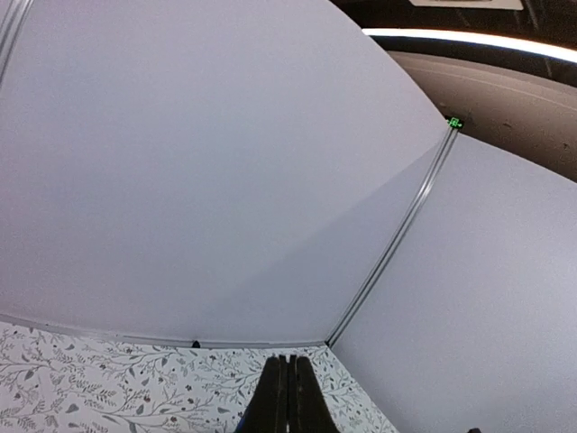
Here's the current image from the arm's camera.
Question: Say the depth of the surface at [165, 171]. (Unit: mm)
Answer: roughly 582 mm

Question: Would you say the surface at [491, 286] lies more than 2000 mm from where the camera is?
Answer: no

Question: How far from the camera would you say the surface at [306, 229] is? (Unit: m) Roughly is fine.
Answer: roughly 0.83 m

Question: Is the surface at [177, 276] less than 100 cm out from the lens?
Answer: yes

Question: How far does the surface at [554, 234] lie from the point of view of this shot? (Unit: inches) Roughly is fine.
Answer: roughly 25 in

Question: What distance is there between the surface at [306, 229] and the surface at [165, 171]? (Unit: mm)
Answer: roughly 408 mm

